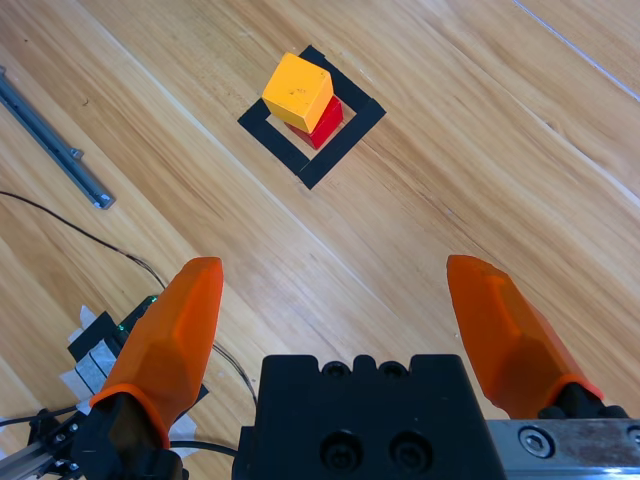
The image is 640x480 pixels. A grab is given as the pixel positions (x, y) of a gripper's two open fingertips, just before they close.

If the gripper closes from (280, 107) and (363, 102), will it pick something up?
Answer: No

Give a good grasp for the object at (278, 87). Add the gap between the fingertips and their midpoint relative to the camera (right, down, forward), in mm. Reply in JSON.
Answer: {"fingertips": [[261, 107], [342, 101]], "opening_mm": 69, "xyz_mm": [-15, -120, 326]}

